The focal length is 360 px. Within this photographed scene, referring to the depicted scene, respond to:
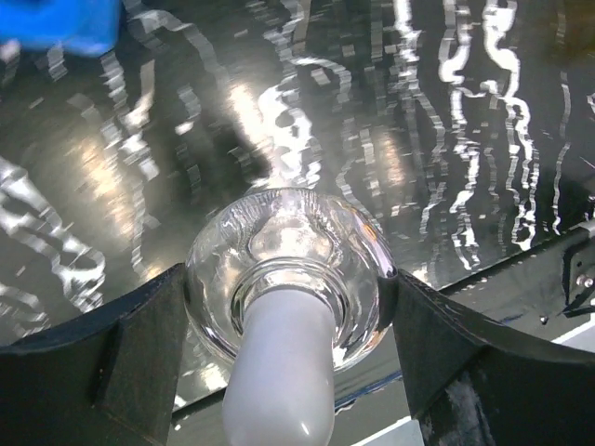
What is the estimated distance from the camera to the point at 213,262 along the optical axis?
0.117m

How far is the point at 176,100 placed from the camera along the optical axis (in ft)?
0.691

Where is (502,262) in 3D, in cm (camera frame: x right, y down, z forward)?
(19.1, 3.4, 33.7)

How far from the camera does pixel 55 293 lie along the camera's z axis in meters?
0.227

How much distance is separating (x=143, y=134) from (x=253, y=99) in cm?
6.8

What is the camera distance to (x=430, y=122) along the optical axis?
0.264 meters

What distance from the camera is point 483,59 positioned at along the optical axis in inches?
10.22

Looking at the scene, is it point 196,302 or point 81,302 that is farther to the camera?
point 81,302

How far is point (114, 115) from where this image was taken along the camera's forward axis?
20.4 cm

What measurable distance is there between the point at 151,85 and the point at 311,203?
0.140m

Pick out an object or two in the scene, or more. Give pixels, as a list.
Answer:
- small clear glass beaker (289, 233)

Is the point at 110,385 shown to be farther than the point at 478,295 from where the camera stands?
No

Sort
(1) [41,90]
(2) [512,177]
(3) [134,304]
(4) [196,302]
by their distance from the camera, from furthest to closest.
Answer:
(2) [512,177] → (1) [41,90] → (4) [196,302] → (3) [134,304]

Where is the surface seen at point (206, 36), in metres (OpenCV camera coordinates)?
(-0.052, -0.108, 0.204)

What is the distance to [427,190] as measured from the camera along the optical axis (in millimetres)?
284

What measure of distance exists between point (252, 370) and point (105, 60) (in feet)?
0.619

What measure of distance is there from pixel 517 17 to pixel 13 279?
378mm

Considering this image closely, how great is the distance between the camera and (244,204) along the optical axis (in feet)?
0.403
